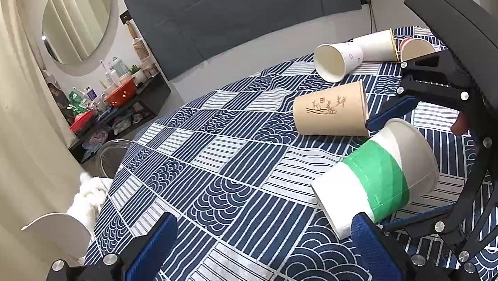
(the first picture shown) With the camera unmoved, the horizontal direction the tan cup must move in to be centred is left.
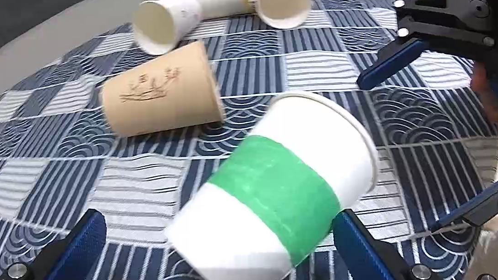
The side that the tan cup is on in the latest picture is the left.
